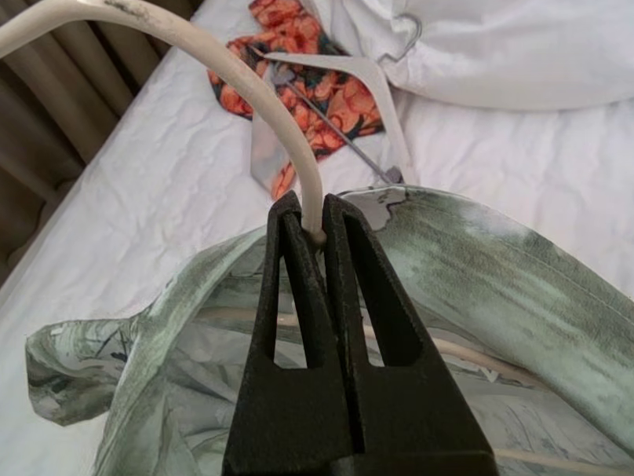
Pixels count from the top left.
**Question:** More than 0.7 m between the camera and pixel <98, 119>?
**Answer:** yep

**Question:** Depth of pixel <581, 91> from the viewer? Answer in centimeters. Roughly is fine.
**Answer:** 83 cm

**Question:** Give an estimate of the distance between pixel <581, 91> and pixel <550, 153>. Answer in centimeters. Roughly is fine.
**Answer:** 11 cm

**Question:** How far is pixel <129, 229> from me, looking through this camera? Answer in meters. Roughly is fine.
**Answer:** 0.93 m

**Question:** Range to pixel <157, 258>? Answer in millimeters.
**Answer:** 889 mm

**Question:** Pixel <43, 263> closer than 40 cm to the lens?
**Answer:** nope

